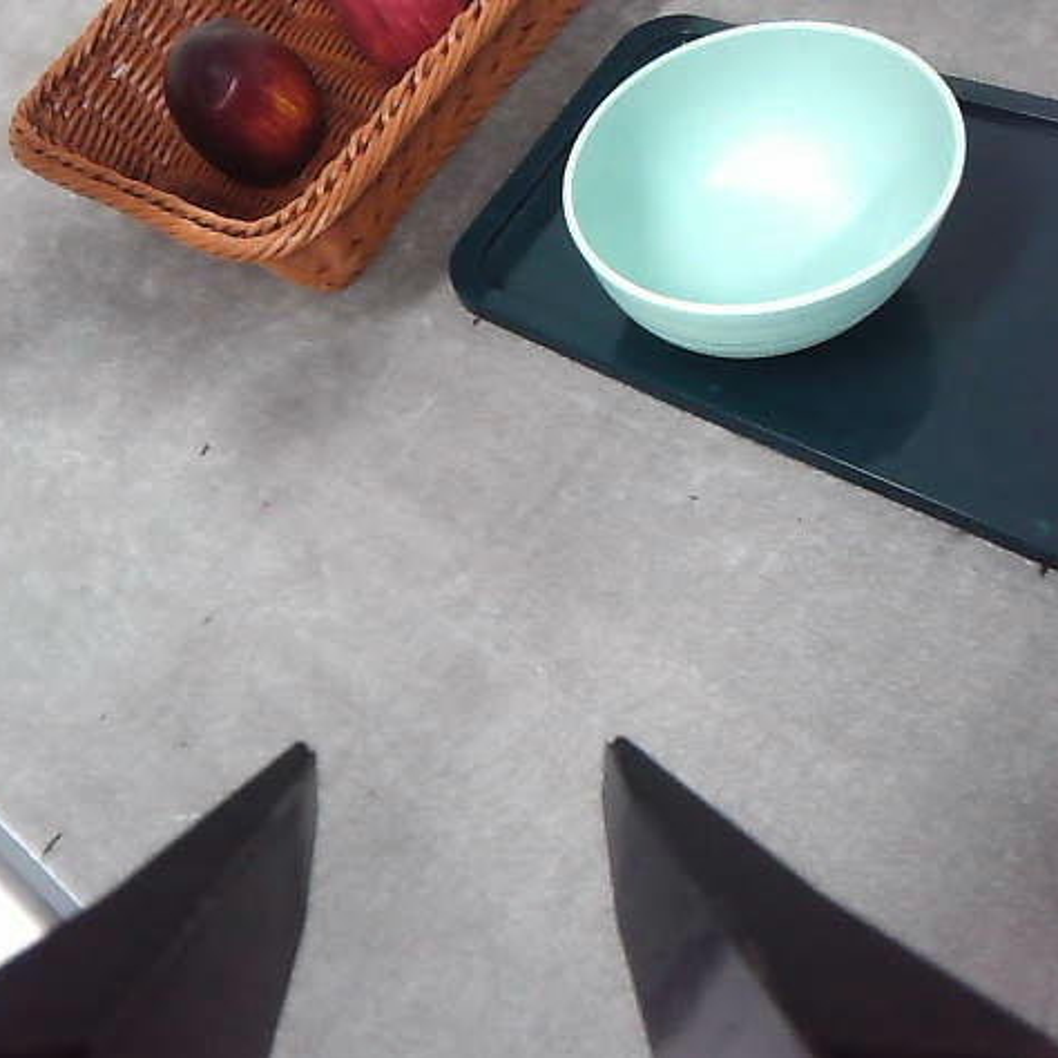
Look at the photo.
<question>Which horizontal direction in the frame leads the dark tray near (985, 402) to the teal bowl near (757, 188)?
A. left B. right</question>
<answer>A</answer>
<question>Considering only the image's vertical axis, to reach the teal bowl near (757, 188), which way does the dark tray near (985, 402) need to move?
A. down B. up</question>
<answer>B</answer>
<question>Does the teal bowl near (757, 188) measure more than 8 centimetres in width?
A. No B. Yes</question>
<answer>B</answer>
